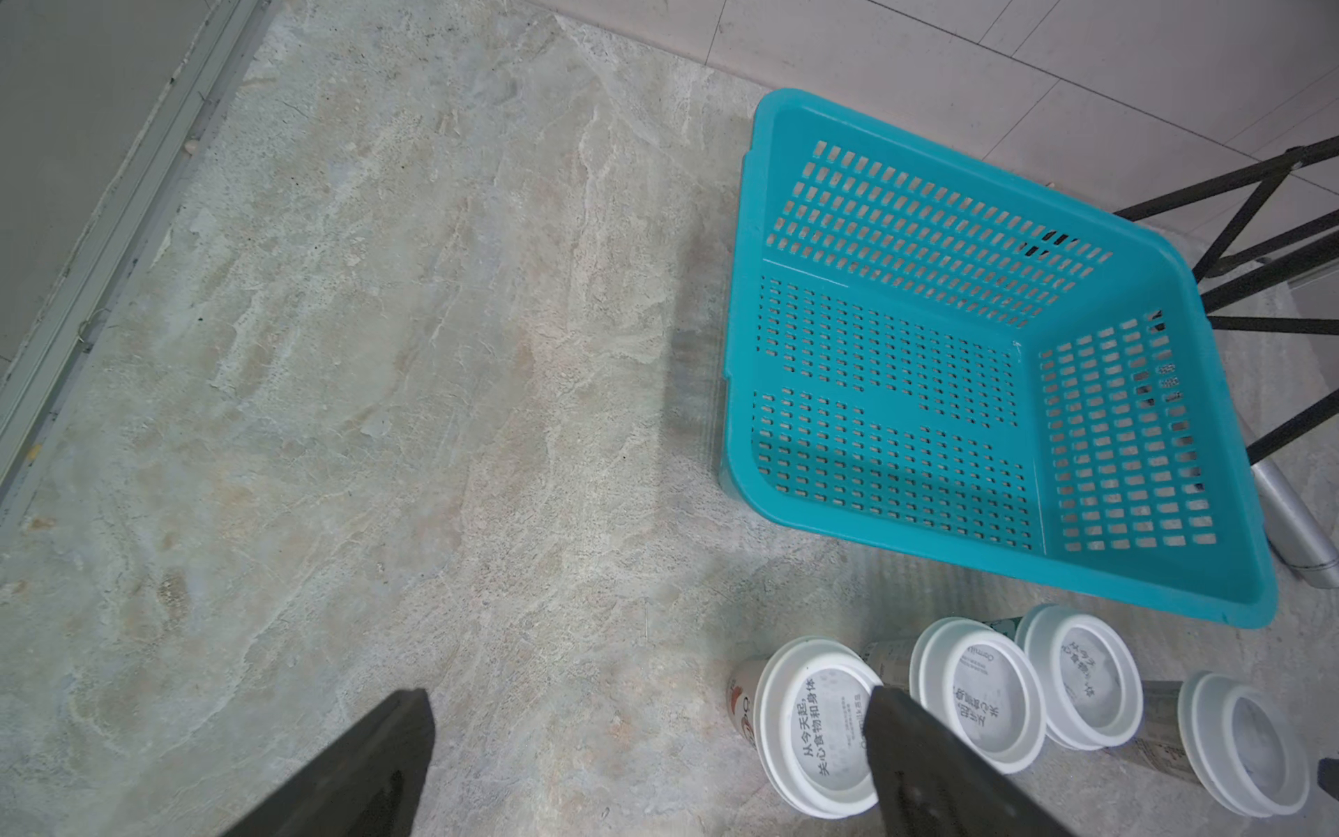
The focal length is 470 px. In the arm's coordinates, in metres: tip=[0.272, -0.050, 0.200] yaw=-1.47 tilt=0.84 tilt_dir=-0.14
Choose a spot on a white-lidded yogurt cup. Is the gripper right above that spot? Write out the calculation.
White-lidded yogurt cup: pixel (797, 699)
Going straight down, the gripper lands at: (569, 647)
Error right in the image: about 0.102 m
Error up in the image: about -0.020 m
Image right, in the arm's axes = (cos(yaw), sin(yaw)) = (cos(-1.47), sin(-1.47)) = (0.101, -0.995)
Image up, in the arm's axes = (-sin(yaw), cos(yaw)) = (0.995, 0.101)
Move = error right * image right + error up * image up = 0.102 * (0.101, -0.995) + (-0.020) * (0.995, 0.101) = (-0.010, -0.104) m
Target = tip + move = (0.272, -0.050) + (-0.010, -0.104) = (0.262, -0.154) m
Length of the move = sqrt((-0.010)^2 + (-0.104)^2) = 0.104 m
Lined up (within 0.02 m)? 0.104 >= 0.02, so no
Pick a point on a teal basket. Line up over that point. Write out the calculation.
Teal basket: pixel (978, 408)
Going straight down, the gripper lands at: (569, 647)
Error right in the image: about 0.326 m
Error up in the image: about 0.165 m
Image right, in the arm's axes = (cos(yaw), sin(yaw)) = (cos(-1.47), sin(-1.47)) = (0.101, -0.995)
Image up, in the arm's axes = (-sin(yaw), cos(yaw)) = (0.995, 0.101)
Move = error right * image right + error up * image up = 0.326 * (0.101, -0.995) + 0.165 * (0.995, 0.101) = (0.197, -0.308) m
Target = tip + move = (0.272, -0.050) + (0.197, -0.308) = (0.469, -0.358) m
Length of the move = sqrt(0.197^2 + (-0.308)^2) = 0.366 m
Lined up to begin with (within 0.02 m)? 0.366 >= 0.02, so no
